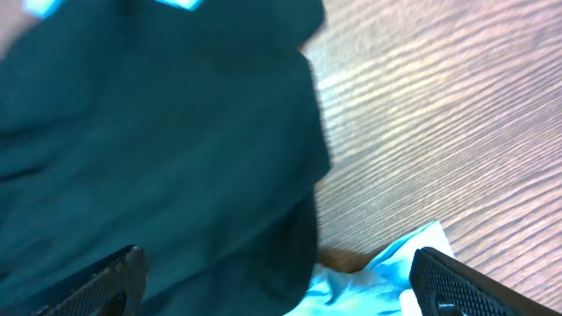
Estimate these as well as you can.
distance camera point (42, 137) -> 25.8 centimetres.
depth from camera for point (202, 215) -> 25.7 centimetres.
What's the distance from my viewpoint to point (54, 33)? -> 25.8 centimetres.
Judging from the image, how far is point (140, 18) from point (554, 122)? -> 39.5 centimetres.
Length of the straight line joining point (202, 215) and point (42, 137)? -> 16.4 centimetres.
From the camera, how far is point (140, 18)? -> 26.3 centimetres.
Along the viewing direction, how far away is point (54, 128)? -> 25.9 centimetres.
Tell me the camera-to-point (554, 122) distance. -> 26.0 centimetres.
